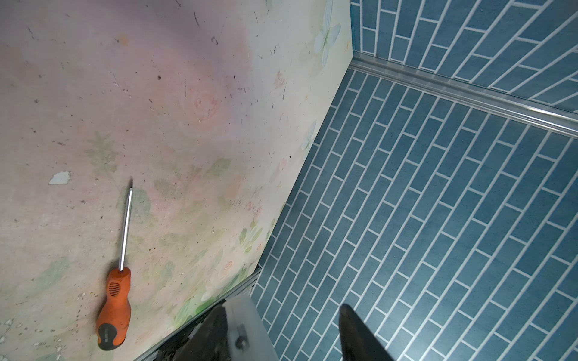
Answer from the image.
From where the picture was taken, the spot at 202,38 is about 20cm away.
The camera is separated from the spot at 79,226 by 18cm.
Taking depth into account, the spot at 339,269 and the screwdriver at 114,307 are 58cm apart.
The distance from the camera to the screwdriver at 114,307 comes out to 23cm.
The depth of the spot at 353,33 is 54cm.
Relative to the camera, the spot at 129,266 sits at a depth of 24cm.
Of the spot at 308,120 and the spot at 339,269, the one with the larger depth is the spot at 339,269.
